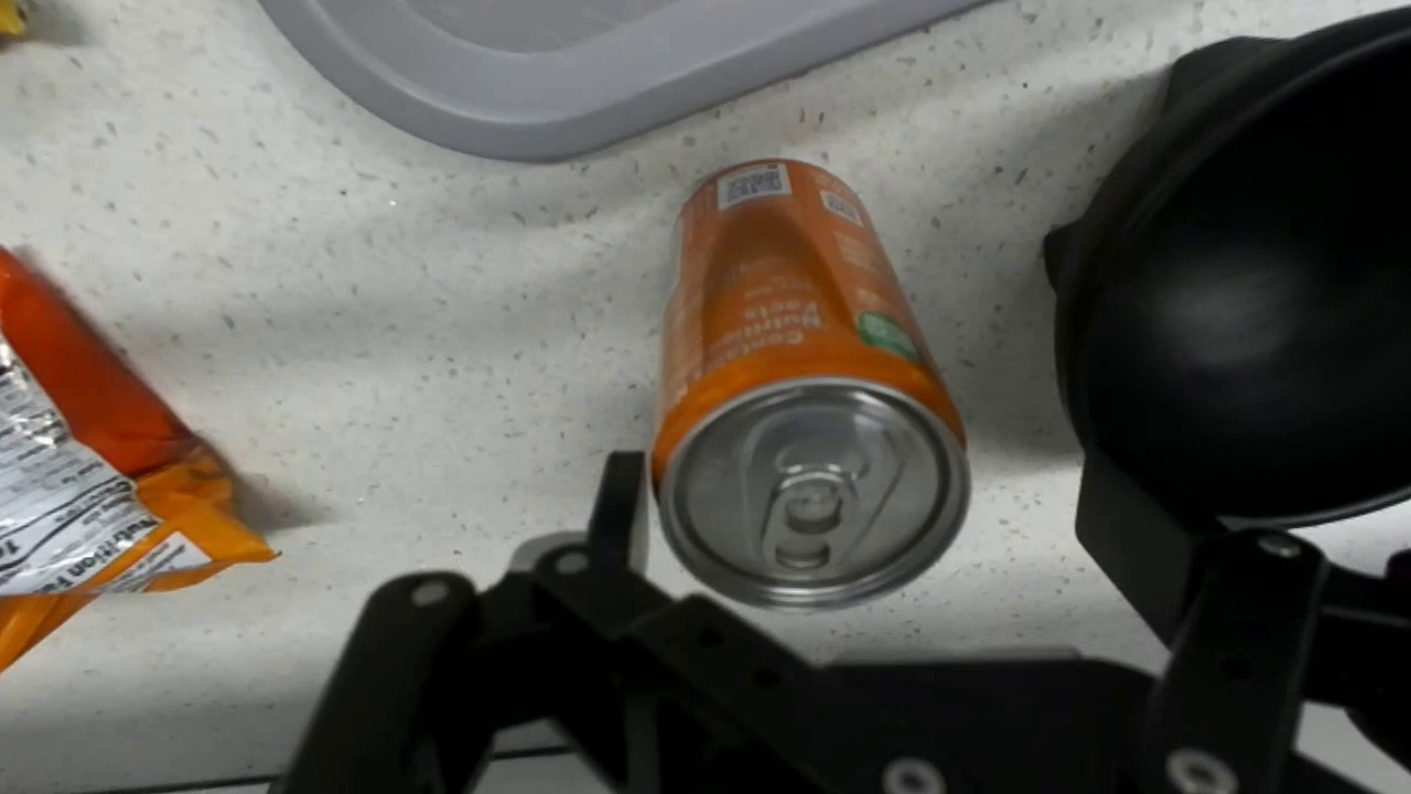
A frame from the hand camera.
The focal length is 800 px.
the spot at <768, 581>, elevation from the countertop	4 inches
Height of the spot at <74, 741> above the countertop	0 inches
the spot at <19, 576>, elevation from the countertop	2 inches
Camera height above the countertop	8 inches
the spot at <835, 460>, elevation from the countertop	4 inches
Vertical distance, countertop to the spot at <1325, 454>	2 inches
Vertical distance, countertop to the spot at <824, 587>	4 inches
